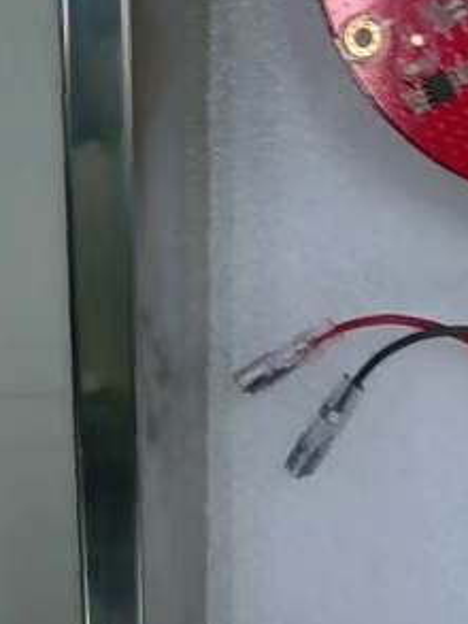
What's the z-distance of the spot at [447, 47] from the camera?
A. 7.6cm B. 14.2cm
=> B
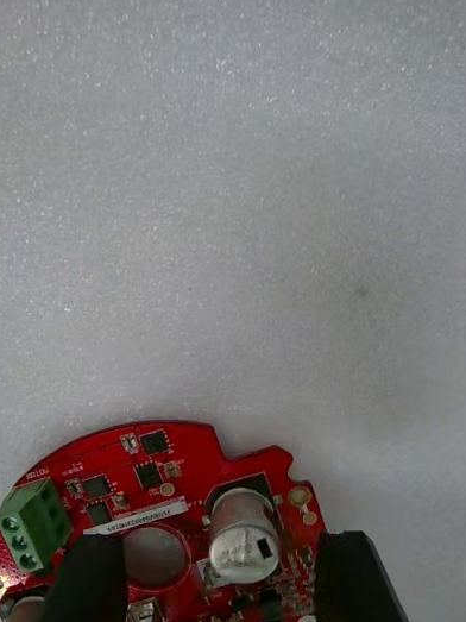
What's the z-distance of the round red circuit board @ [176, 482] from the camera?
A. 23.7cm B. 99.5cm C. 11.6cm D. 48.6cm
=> C
